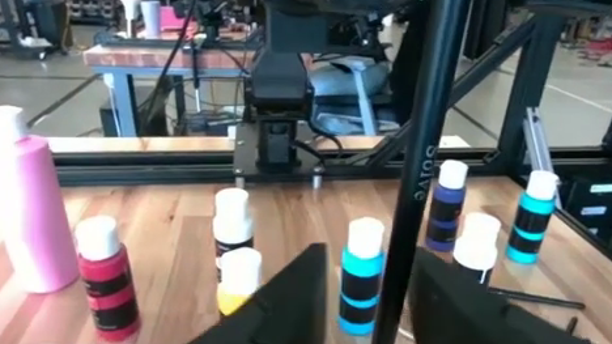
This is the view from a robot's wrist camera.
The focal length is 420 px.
Input: Let me know the depth of the paintbrush at x=416, y=156. Report lengths in cm. Digits only.
Output: 8.4
Input: Could you estimate how far the spot at pixel x=355, y=328 is from the camera (cm)? Digits only.
Output: 34.4
Input: How long would a straight line from the paintbrush at x=416, y=156 to the spot at pixel x=171, y=123 be (cm)? Digits only.
Output: 258.8
Input: Okay, the spot at pixel x=555, y=152 versus the spot at pixel x=457, y=306: which one's closer to the camera?
Output: spot at pixel x=457, y=306
Input: Tell me the distance from the viewpoint to the spot at pixel x=171, y=123. Report lengths in cm. Digits only.
Output: 253.2
Input: What distance is there between the spot at pixel x=457, y=306 and the spot at pixel x=355, y=328 (cm)? Digits only.
Output: 29.3
Input: depth of the spot at pixel x=42, y=157
Report lengths in cm. Digits only.
Output: 35.6
